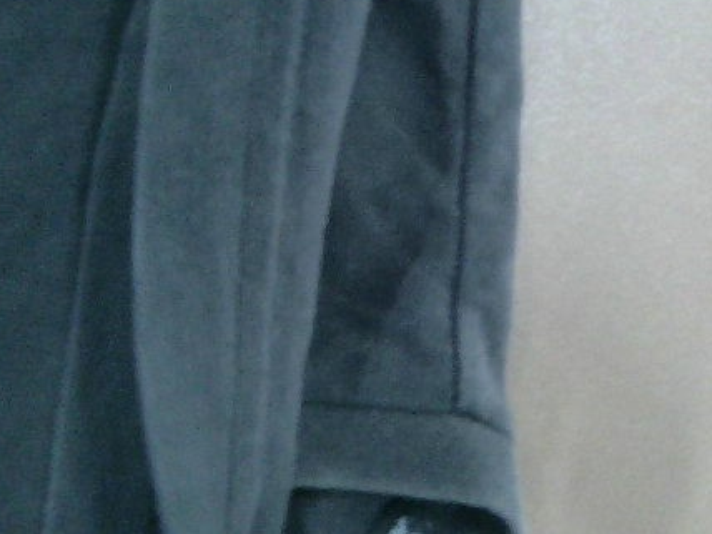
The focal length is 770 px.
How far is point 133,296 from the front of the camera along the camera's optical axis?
12.3cm

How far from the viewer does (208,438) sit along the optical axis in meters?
0.122

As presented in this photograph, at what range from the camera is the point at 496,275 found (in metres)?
0.147

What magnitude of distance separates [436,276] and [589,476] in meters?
0.056

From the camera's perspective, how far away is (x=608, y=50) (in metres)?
0.163

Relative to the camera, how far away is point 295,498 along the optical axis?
133 mm

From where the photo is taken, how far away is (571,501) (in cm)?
15.6

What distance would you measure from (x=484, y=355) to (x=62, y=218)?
7.8 centimetres

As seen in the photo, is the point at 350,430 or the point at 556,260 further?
the point at 556,260

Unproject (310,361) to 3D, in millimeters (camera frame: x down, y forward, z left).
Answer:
(17, 134, 8)

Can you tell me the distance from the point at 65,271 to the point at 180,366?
0.028 m

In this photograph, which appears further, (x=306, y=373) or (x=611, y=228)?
(x=611, y=228)

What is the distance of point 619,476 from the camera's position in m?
0.158

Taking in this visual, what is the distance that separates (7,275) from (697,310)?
13.6 cm

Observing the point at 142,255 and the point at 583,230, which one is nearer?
the point at 142,255

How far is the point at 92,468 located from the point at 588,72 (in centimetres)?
12.3

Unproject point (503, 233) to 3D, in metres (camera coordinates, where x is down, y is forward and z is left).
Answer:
(-0.007, 0.148, -0.029)

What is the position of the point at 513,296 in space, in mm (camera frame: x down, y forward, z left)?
(6, 152, -31)

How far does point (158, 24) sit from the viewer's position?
0.126 metres

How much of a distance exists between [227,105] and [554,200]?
7.1cm

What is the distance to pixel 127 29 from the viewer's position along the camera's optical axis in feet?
0.451
